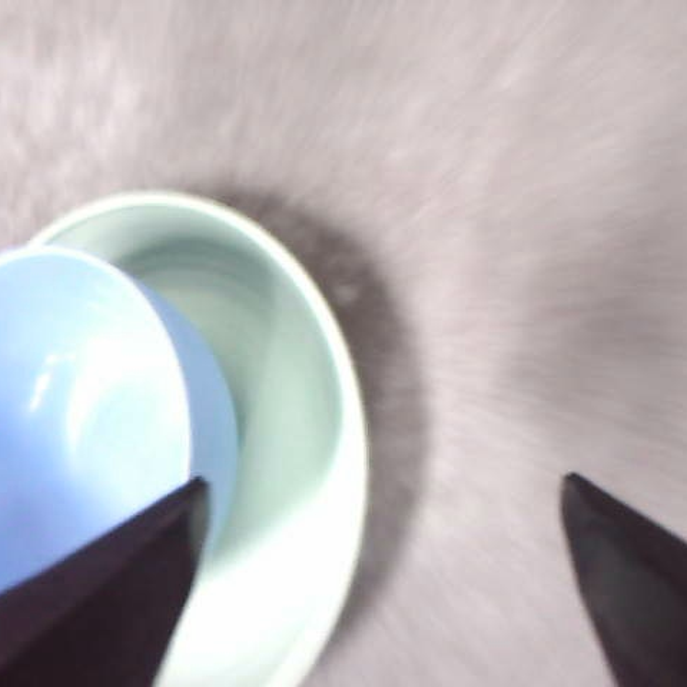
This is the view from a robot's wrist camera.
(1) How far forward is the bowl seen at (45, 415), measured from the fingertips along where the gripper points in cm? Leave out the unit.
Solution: 12.1
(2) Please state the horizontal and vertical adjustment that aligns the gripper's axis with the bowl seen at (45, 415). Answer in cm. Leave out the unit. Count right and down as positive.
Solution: [-13.3, 4.6]
